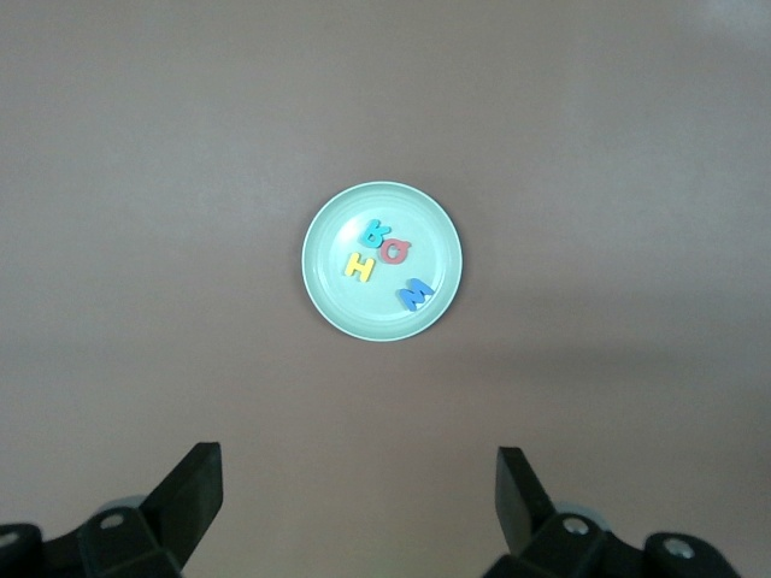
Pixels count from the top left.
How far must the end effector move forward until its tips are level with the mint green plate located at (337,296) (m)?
0.444 m from the fingertips.
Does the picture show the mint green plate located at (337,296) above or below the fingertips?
In the picture, the mint green plate located at (337,296) is above the fingertips.
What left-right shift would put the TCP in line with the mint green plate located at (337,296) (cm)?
About 5.7 cm left, I think.
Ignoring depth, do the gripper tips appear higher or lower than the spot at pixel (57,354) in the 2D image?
The gripper tips are lower in the 2D image.
